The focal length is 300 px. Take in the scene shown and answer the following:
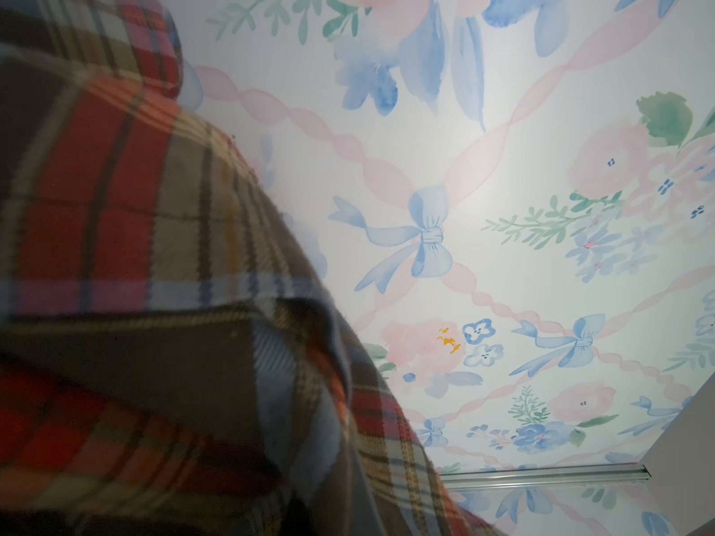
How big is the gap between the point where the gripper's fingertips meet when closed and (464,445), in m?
0.873

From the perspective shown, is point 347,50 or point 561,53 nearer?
point 347,50

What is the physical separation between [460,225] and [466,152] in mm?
96

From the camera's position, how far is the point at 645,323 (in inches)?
22.90

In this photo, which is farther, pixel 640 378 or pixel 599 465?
pixel 599 465

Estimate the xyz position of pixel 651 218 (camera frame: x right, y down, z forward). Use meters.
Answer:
(0.401, -0.063, 0.453)

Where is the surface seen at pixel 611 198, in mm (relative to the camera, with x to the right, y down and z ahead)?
(330, -84, 428)

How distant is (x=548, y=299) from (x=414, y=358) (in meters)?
0.246

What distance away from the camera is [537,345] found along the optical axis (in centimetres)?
60.0

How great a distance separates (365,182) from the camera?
38.3cm

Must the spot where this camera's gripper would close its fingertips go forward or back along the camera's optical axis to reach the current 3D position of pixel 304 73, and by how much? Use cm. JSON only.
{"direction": "forward", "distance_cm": 21.6}

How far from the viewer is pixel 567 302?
0.537 meters

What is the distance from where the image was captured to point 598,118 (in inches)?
14.37

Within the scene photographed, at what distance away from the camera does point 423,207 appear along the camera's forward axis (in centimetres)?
41.1

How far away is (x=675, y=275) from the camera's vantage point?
1.705 ft

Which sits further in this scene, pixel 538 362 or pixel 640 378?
pixel 640 378

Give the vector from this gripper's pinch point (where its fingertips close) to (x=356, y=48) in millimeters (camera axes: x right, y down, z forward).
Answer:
(7, -255, 209)

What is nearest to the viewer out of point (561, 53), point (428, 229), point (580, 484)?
point (561, 53)

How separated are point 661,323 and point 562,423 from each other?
0.322 m

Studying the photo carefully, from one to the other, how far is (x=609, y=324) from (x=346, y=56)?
0.608 m

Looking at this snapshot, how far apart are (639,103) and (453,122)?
7.84 inches

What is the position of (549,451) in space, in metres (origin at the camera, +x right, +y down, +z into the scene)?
(0.513, 0.463, 0.847)

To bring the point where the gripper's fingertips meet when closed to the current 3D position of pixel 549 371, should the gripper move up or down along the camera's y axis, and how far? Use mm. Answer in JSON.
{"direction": "down", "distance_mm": 147}

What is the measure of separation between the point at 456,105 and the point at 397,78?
7.2 cm

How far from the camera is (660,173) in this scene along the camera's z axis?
1.356ft

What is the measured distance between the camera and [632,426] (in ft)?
2.581

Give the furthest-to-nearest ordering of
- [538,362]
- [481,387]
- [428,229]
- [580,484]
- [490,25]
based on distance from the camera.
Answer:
[580,484], [481,387], [538,362], [428,229], [490,25]
